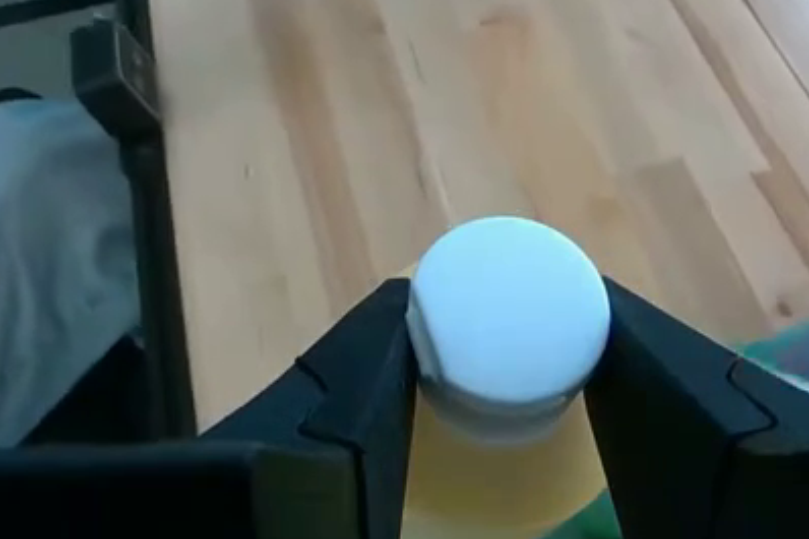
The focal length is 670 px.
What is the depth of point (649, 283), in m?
0.33
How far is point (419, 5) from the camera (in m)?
0.42
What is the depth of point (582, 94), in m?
0.39
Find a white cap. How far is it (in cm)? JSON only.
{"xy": [507, 314], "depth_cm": 8.9}
